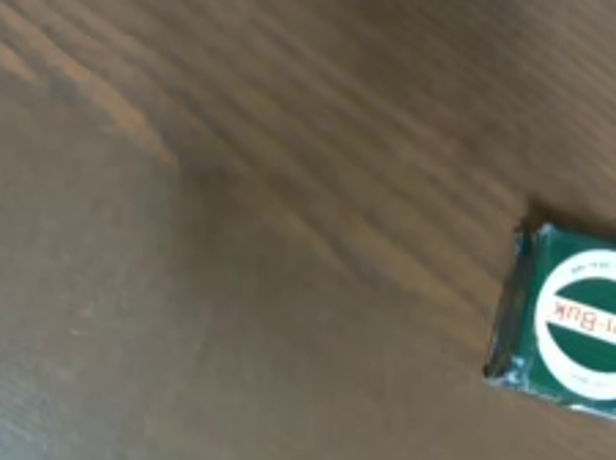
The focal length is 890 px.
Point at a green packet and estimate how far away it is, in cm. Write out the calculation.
Location: (589, 310)
Edge pixels: (567, 403), (609, 245)
Apparent size = sqrt((609 - 567)^2 + (403 - 245)^2) = 163 px
Physical size ≈ 6.2 cm
Distance from the camera = focal length * physical size / apparent size = 890 * 6.2 / 163 = 33.9 cm
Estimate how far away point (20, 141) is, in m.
0.330
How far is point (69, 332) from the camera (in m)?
0.327
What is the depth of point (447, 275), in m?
0.351
